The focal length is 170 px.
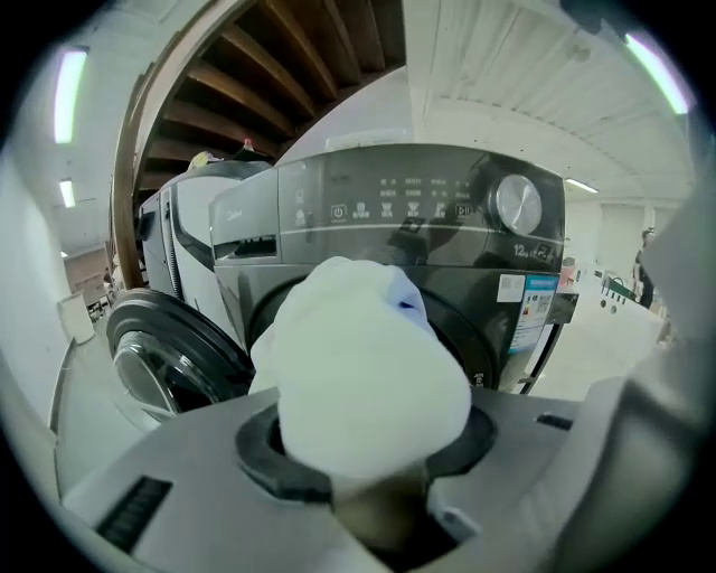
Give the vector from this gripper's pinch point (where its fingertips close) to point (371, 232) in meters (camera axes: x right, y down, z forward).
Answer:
(0.003, -0.115, 0.069)

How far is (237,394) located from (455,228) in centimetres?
48.6

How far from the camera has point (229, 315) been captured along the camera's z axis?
29.7cm

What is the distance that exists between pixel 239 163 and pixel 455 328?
78.8cm

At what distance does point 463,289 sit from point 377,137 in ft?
1.005

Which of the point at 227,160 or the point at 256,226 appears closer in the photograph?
the point at 256,226

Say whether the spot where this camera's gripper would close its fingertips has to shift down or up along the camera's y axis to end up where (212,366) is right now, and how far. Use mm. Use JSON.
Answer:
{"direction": "down", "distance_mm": 99}

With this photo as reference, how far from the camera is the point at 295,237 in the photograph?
0.663 feet

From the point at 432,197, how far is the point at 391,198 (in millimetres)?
43

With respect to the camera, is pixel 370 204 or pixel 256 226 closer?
pixel 370 204

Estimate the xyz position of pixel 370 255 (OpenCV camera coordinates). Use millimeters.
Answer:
(10, -37, 187)

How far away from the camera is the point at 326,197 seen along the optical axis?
0.178 m

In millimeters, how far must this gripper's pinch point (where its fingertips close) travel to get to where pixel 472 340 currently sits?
164

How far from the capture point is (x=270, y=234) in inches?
8.32

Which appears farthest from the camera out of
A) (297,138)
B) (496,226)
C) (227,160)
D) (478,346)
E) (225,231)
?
(297,138)

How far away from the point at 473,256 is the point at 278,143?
2160 mm

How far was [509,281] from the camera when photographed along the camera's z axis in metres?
0.161

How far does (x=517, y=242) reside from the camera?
0.479 feet

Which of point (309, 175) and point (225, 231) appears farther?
point (225, 231)

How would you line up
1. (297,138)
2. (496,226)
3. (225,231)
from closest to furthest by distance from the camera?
(496,226) → (225,231) → (297,138)

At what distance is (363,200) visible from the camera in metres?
0.170

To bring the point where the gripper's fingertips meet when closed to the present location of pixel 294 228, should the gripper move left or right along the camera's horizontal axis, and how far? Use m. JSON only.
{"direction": "left", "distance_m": 0.094}

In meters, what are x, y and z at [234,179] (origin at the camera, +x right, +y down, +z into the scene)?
(-0.418, -0.358, 0.416)

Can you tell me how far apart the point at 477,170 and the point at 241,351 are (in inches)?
18.77

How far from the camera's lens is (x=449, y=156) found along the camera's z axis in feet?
0.449

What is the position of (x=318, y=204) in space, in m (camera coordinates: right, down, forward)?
(-0.052, -0.100, 0.183)

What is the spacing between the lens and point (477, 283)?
0.171 metres
